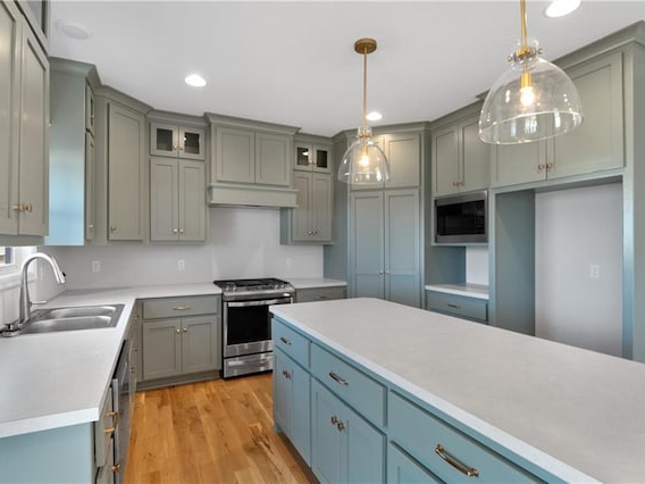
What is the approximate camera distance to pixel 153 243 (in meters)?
3.42

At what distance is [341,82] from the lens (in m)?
2.71

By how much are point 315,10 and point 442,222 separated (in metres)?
2.45

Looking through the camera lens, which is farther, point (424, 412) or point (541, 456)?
point (424, 412)

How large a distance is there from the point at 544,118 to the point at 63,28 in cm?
261

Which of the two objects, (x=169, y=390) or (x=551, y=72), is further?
(x=169, y=390)

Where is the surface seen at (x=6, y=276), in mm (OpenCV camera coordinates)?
(-1739, 190, 1906)

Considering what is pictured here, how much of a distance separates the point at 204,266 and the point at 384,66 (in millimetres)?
2737

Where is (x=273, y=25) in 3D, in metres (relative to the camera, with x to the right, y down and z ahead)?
(-0.28, -1.24, 1.99)

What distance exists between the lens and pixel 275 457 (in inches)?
85.3

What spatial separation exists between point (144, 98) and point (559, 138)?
3295mm

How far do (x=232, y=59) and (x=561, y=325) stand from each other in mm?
3323

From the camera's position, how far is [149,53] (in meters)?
2.29

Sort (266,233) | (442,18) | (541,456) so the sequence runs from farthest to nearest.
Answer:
(266,233) > (442,18) > (541,456)

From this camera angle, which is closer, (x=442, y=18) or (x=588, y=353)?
(x=588, y=353)

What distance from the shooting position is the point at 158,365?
3.12 meters

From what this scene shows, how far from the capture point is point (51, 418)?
3.11ft

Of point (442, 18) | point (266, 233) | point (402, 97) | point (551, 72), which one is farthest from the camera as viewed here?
point (266, 233)

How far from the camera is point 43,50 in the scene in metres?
1.49

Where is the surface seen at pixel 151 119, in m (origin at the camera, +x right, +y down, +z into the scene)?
(-1.65, -1.17, 3.34)

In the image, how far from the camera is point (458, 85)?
279cm

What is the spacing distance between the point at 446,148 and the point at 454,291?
4.74 ft

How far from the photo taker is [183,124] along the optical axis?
11.4 ft
